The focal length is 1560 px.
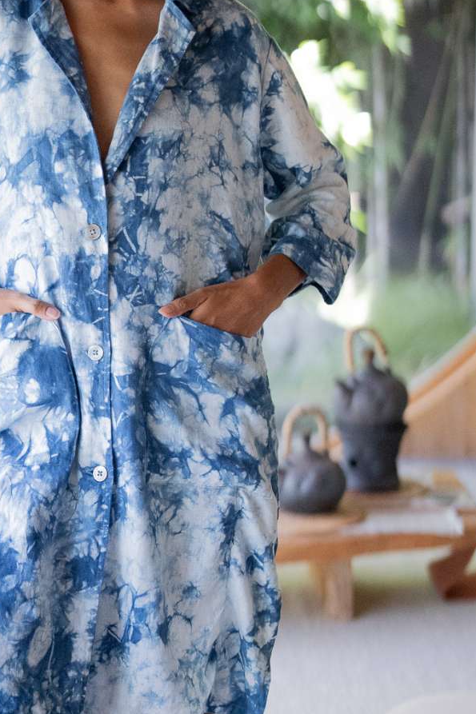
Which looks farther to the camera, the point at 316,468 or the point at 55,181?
the point at 316,468

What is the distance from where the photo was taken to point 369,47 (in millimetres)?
5671

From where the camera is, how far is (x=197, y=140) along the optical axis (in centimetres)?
182

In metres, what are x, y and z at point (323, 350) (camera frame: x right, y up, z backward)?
(0.32, 0.02, -5.87)

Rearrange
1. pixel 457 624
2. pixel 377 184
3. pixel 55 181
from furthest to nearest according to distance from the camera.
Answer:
pixel 377 184 > pixel 457 624 > pixel 55 181

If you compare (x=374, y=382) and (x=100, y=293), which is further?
(x=374, y=382)

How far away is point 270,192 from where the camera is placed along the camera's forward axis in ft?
6.59

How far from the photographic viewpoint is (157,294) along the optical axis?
5.86 ft

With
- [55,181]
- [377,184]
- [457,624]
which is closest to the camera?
[55,181]

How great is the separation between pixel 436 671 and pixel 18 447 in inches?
69.8

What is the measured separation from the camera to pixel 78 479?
70.4 inches

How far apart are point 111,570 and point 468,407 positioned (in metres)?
3.62

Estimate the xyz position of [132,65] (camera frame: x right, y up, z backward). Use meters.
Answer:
(-0.12, 0.34, -1.83)

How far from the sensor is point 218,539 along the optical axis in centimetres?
183

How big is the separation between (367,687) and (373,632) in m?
0.35

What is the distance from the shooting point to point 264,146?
193 centimetres

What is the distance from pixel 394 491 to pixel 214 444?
2170 millimetres

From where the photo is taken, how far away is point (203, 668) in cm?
185

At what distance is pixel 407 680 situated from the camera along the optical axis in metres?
3.27

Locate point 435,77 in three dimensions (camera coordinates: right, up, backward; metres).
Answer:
(0.72, 1.02, -5.69)

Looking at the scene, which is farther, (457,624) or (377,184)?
(377,184)

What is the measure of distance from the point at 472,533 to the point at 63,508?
6.74 feet

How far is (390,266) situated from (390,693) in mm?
2840
